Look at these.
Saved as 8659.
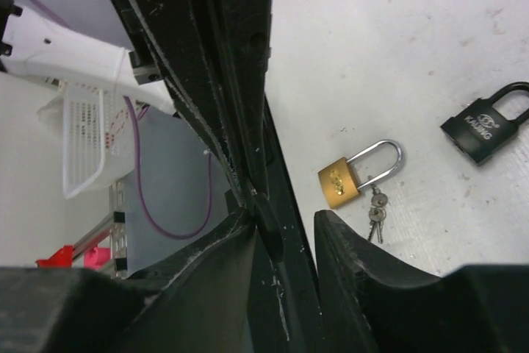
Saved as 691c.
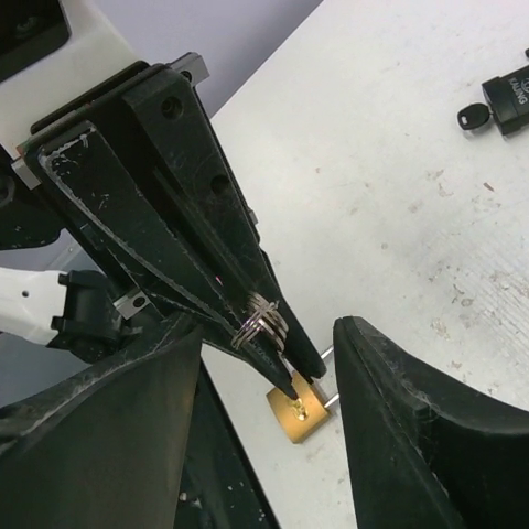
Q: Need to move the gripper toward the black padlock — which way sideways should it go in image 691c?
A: right
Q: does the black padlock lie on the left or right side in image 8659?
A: right
